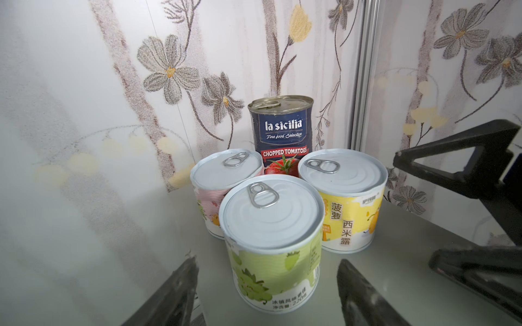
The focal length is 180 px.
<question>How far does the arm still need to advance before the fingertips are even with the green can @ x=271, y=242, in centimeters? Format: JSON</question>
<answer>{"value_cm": 1.4}</answer>
